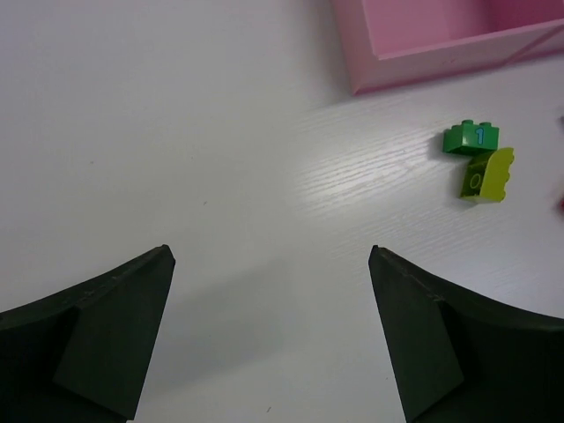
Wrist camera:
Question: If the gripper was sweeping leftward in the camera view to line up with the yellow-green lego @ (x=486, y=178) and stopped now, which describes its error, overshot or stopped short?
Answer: Overshot.

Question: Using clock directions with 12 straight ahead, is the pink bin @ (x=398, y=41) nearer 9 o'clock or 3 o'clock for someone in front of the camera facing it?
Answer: 9 o'clock.

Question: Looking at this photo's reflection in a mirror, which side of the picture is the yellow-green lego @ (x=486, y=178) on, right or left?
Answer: Left.

